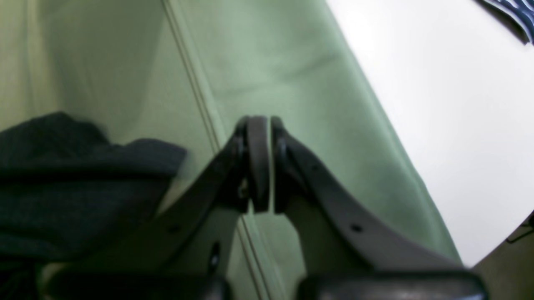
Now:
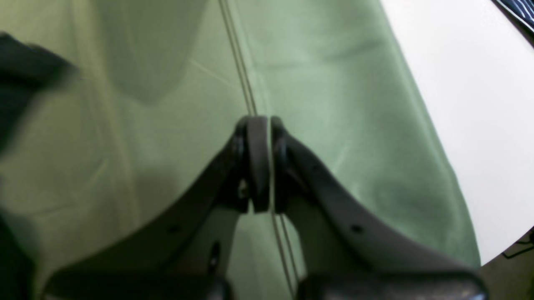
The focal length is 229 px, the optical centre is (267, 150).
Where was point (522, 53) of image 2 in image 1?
[485, 49]
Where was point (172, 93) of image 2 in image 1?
[132, 131]
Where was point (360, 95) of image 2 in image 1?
[321, 111]
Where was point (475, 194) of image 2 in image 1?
[446, 199]
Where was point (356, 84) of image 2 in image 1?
[316, 101]
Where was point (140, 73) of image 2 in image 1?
[98, 114]
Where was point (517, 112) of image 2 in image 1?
[483, 109]
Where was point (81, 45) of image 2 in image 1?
[37, 93]
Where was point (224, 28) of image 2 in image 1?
[180, 59]
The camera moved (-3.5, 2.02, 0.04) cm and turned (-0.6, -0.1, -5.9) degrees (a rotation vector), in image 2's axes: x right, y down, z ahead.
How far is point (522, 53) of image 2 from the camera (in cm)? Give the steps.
Match in image 1: (485, 49)
Lens distortion: too large to triangulate
Depth by eye ~ 27.7 cm
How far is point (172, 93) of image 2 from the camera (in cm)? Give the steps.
Match in image 1: (132, 131)
Lens distortion: small
Corrected for the turn = (132, 131) rotated by (0.6, 0.1, 5.9) degrees = (135, 115)
Shift in x = 135 - 172 = -37 px
Pixels from centre = 135 - 267 = -132 px
Depth = (focal length * move right - pixels from centre * move ahead) / shift = (229 * (-3.5) - (-132) * 0.04) / (-37) = (-801.5 - (-5.28)) / (-37) = -796.22 / (-37) = 21.5 cm
